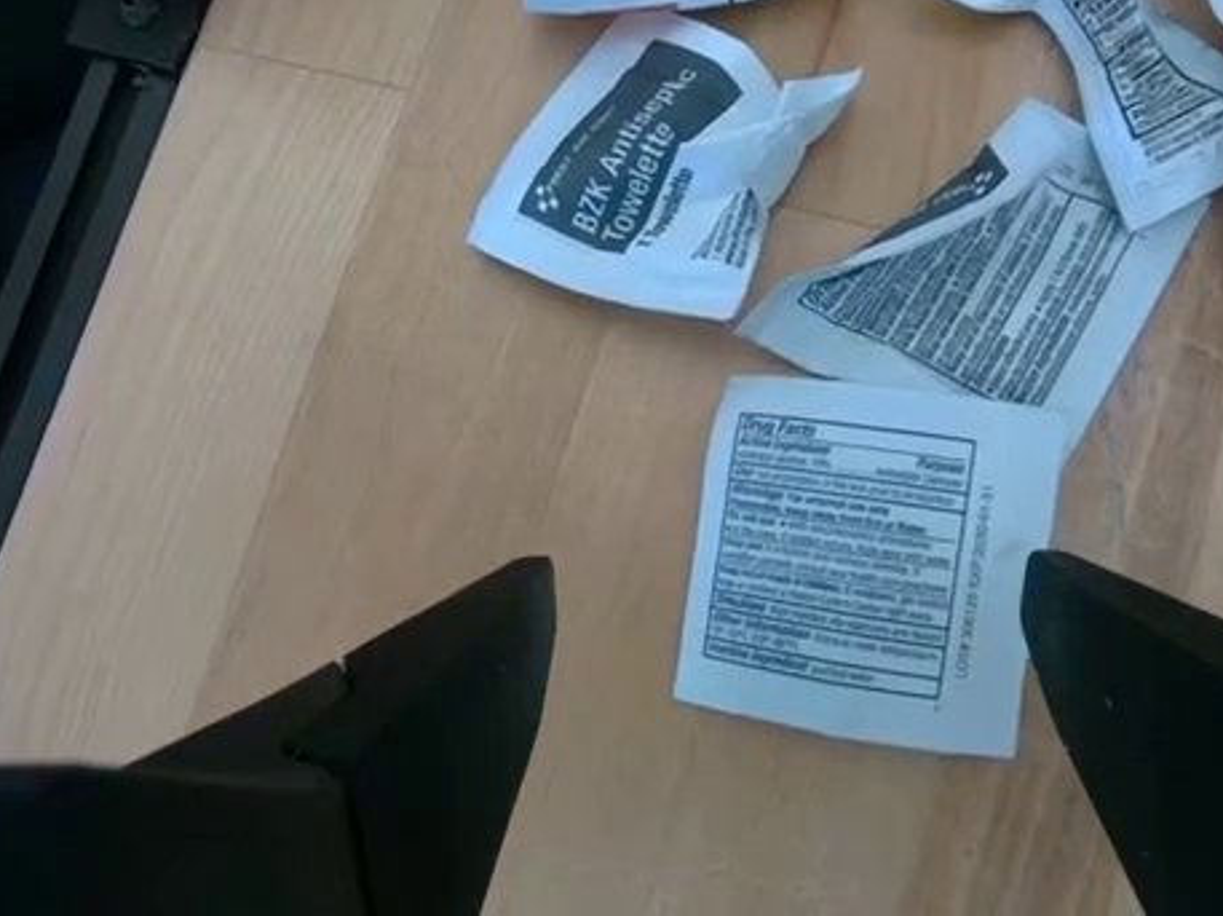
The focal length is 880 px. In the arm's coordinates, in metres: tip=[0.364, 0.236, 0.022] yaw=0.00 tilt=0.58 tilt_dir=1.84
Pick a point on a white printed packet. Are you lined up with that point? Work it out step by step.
White printed packet: pixel (879, 488)
Where the gripper would land: (800, 584)
Offset right in the image ≈ 0.012 m
Offset up in the image ≈ 0.013 m
Image right, in the arm's axes = (cos(yaw), sin(yaw)) = (cos(0.00), sin(0.00)) = (1.000, 0.000)
Image up, in the arm's axes = (-sin(yaw), cos(yaw)) = (0.000, 1.000)
Move = offset right · image right + offset up · image up = 0.012 · (1.000, 0.000) + 0.013 · (0.000, 1.000) = (0.012, 0.013) m
New position = tip + move = (0.364, 0.236) + (0.012, 0.013) = (0.376, 0.249) m
Distance to move = √(0.012² + 0.013²) = 0.018 m
Lined up (within 0.02 m)? 0.018 < 0.02, so yes
